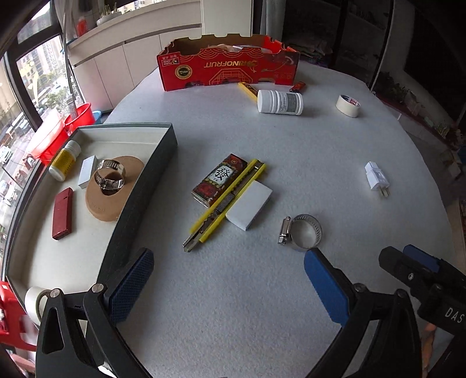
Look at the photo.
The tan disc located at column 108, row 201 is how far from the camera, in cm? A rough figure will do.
16 cm.
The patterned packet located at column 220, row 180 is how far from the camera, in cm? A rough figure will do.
18 cm.
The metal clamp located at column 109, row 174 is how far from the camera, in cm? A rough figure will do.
17 cm.
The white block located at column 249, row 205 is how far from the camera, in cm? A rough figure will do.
17 cm.
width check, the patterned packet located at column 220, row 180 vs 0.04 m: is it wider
Nope.
